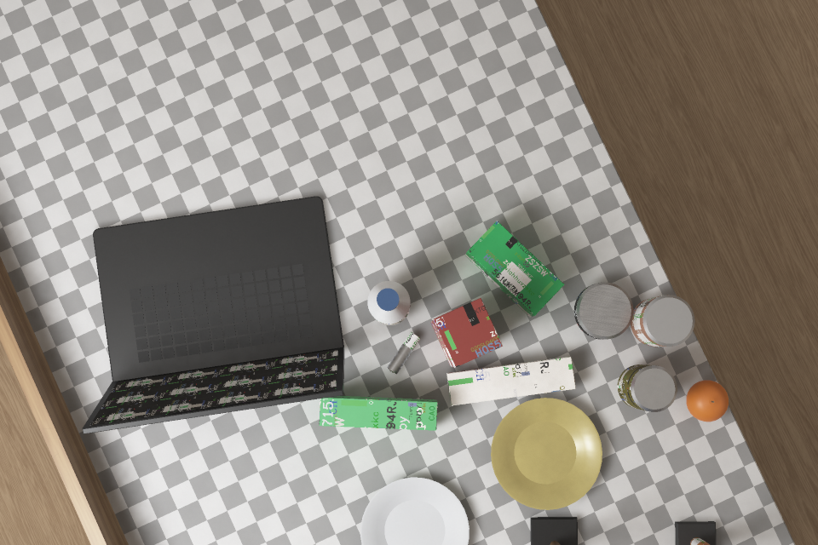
[request] Camera distance of the plate at <546, 454>? Answer in metres. Digits only.
[reply] 1.90
[request] Camera-to-can at <648, 387> range? Answer in metres. Digits only.
[reply] 1.79
[request] Depth reading at the bottle at <388, 302>? Answer in metres. Digits only.
[reply] 1.69
[request] Which would the camera see as farther away: point <300, 248> or point <50, 468>?
[reply] point <50, 468>
[request] Straight-line distance, the plate at <546, 454> to the battery at <403, 352>? Answer in metres. Digits only.
[reply] 0.26
[request] Can you estimate how far the can at <648, 387> is from point <296, 314>? Answer in metres. Digits only.
[reply] 0.53
[request] How far does point <191, 370> sit from the bottle at <388, 302>? Answer in metres. Digits only.
[reply] 0.38
[request] What's the camera's distance to the battery at <403, 352>? Answer in metres. Digits only.
[reply] 1.89
